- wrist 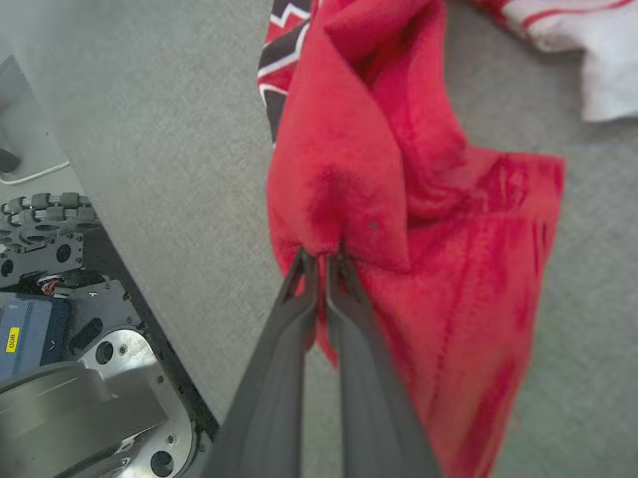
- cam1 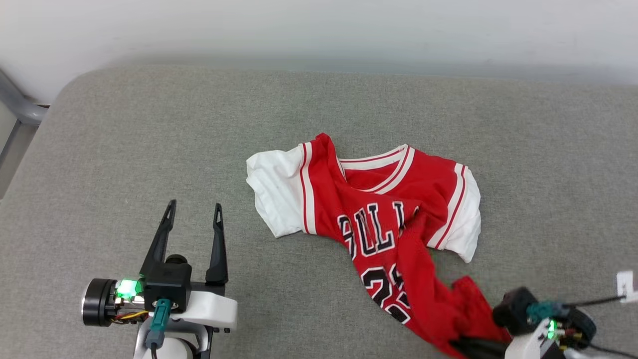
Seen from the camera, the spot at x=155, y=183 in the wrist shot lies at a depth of 16.3 centimeters.
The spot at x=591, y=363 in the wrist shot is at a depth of 10.2 centimeters.
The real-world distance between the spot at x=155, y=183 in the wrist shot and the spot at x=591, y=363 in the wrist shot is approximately 19.4 centimeters.
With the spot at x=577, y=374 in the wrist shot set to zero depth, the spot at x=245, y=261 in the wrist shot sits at 4.1 centimeters.
